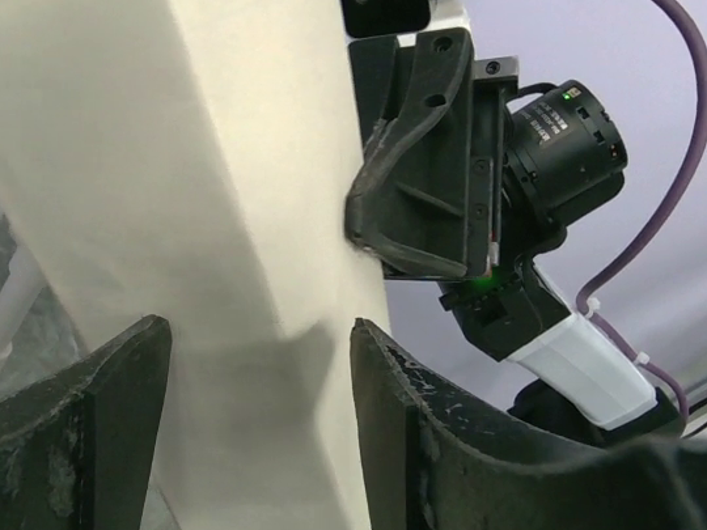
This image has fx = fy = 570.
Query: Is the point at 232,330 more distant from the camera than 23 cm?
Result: nope
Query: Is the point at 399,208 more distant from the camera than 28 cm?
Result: nope
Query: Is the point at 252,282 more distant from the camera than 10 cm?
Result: yep
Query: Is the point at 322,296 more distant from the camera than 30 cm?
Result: nope
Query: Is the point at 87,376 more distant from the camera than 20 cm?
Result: nope
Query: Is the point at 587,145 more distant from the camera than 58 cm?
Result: nope
